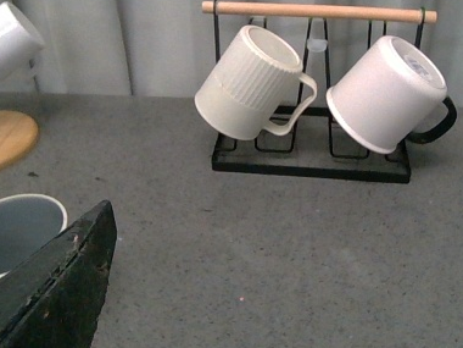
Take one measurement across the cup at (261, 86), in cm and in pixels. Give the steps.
True size ≈ 11.3 cm
Edges: (227, 134), (289, 47)
Size in the image = √((289 − 227)² + (134 − 47)²) = 107 px
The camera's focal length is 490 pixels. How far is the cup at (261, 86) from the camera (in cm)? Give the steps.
Depth = focal length × true size / size in the image = 490 × 11.3 / 107 = 51.7 cm
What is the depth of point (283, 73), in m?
0.476
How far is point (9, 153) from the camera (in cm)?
57.2
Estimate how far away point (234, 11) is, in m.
0.521
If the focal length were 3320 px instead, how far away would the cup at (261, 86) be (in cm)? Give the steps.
Depth = focal length × true size / size in the image = 3320 × 11.3 / 107 = 350.6 cm
